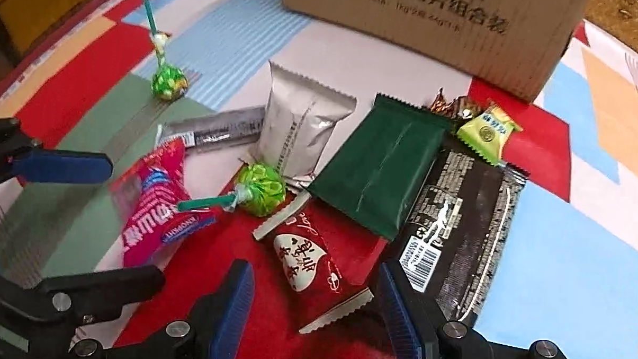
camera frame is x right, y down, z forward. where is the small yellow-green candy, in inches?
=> (4.1, -1.1, 6.8)
